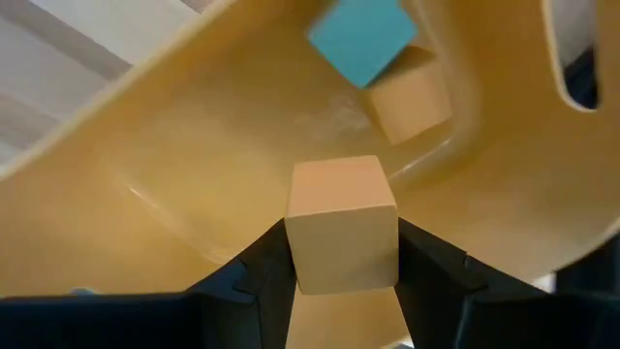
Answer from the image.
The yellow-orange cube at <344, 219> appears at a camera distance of 0.083 metres.
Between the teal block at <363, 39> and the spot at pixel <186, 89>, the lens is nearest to the teal block at <363, 39>.
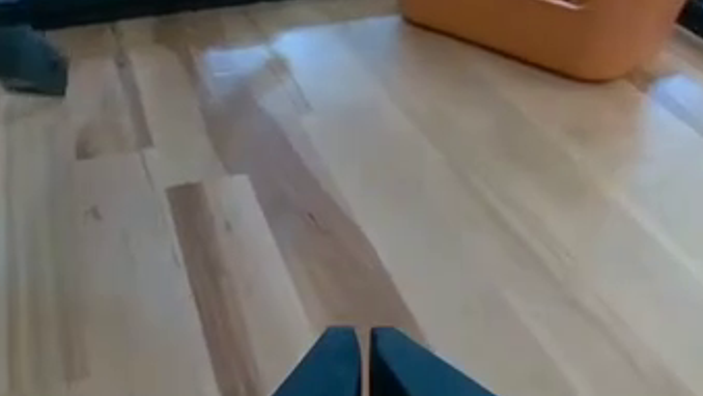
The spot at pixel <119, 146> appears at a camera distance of 0.380 metres.
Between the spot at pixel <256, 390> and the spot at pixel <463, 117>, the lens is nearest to the spot at pixel <256, 390>.
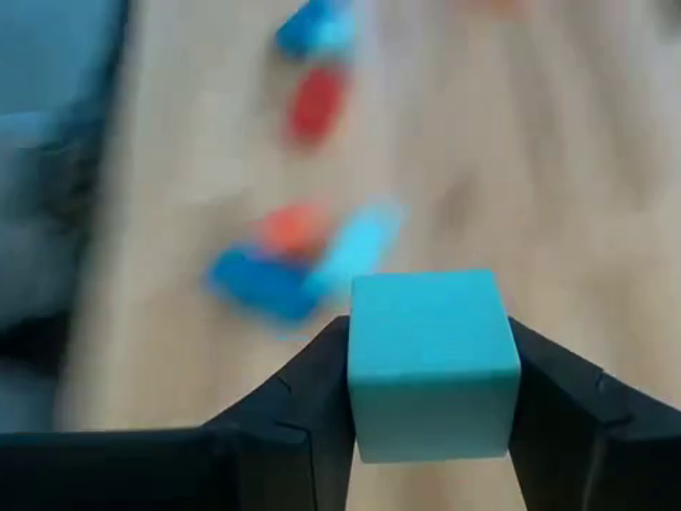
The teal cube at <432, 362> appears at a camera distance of 0.079 metres.
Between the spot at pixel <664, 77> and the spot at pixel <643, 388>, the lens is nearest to the spot at pixel <643, 388>.
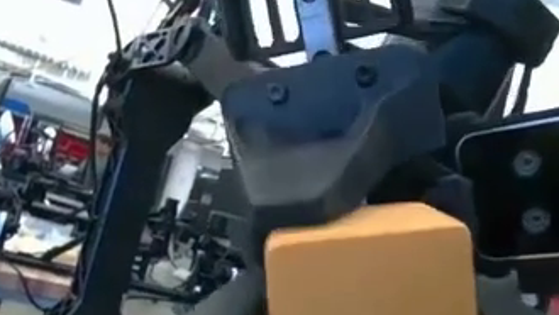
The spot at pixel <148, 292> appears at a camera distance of 1.637 metres.
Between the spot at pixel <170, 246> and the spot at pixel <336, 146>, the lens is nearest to the spot at pixel <336, 146>.
